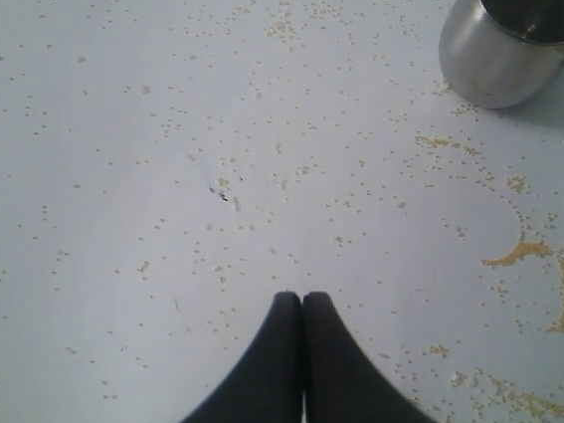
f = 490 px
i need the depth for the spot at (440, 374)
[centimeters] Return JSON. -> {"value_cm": 26.5}
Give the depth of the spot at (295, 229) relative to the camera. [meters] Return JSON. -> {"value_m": 0.289}
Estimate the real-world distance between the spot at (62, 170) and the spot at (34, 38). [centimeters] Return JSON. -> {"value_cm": 10.0}
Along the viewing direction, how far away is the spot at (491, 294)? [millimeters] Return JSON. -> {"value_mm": 276}
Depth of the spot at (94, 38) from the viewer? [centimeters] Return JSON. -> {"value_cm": 32.9}
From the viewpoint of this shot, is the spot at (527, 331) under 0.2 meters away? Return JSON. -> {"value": false}
